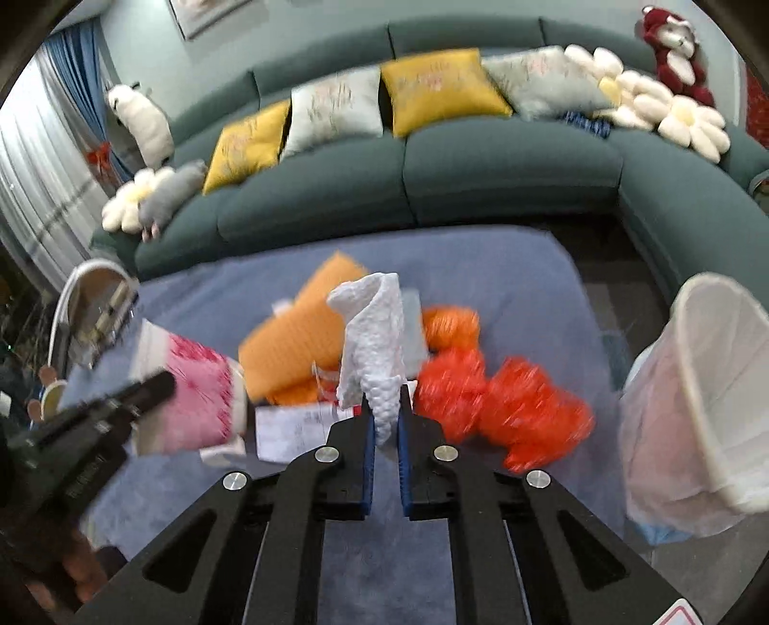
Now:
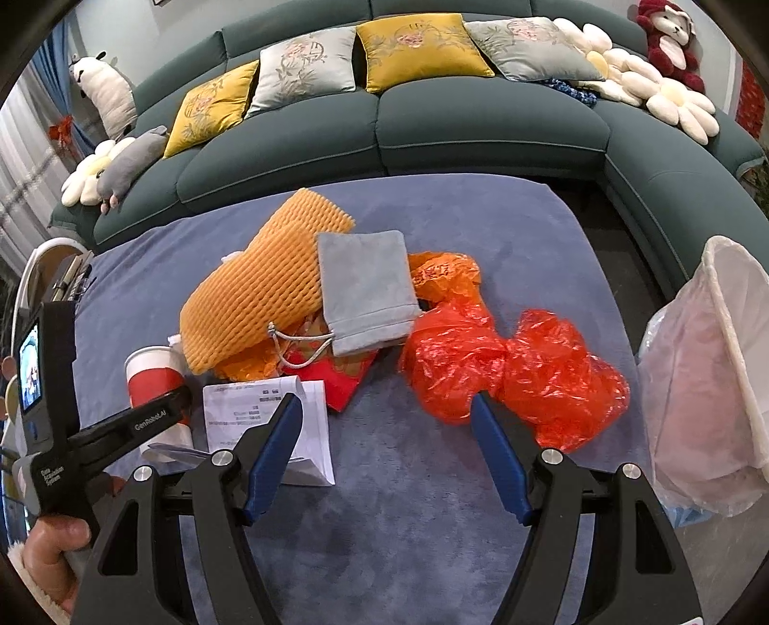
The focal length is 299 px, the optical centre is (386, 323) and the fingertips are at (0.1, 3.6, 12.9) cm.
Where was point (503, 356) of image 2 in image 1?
[484, 393]
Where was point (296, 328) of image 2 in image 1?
[333, 366]
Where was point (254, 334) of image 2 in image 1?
[300, 372]
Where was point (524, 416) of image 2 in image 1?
[495, 439]
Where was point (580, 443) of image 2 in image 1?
[541, 462]
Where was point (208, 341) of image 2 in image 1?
[264, 377]
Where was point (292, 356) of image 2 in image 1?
[329, 388]
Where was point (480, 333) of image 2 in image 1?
[469, 376]
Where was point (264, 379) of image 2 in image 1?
[306, 403]
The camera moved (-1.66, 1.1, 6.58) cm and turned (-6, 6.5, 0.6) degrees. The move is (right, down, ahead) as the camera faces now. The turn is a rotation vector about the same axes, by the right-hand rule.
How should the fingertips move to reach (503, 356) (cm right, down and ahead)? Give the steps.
Same point in image 1: (484, 393)
Lens distortion: small
With the camera's turn undone = (484, 393) rotated by (6, -6.5, -0.6) degrees = (447, 358)
Parallax in x = 447 - 503 = -56 px
Pixels from centre = 447 - 386 = 61 px
Depth = (focal length × move right - pixels from centre × move ahead) / parallax = (299 × (-1.66) - 61 × 6.58) / (-56) = (-496.34 - 401.38) / (-56) = -897.72 / (-56) = 16.0 cm
Right of the camera ≈ 6.7 cm
Down from the camera ≈ 1.9 cm
Offset = (right, down, depth) - fingertips = (6.7, 1.9, 16.0) - (0.1, 3.6, 12.9) = (6.6, -1.7, 3.1) cm
Between the fingers? no
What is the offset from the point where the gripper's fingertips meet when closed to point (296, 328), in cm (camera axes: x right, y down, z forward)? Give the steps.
Same point in image 1: (333, 366)
Lens distortion: small
With the camera's turn undone = (333, 366) rotated by (6, -6.5, -0.6) degrees = (298, 336)
Parallax in y = 336 - 328 = 8 px, too small to triangulate
Depth ≈ 21.7 cm
Right of the camera ≈ -6.8 cm
Down from the camera ≈ 0.3 cm
Offset = (right, down, depth) - fingertips = (-6.8, 0.3, 21.7) - (0.1, 3.6, 12.9) = (-6.9, -3.3, 8.8) cm
Between the fingers? no
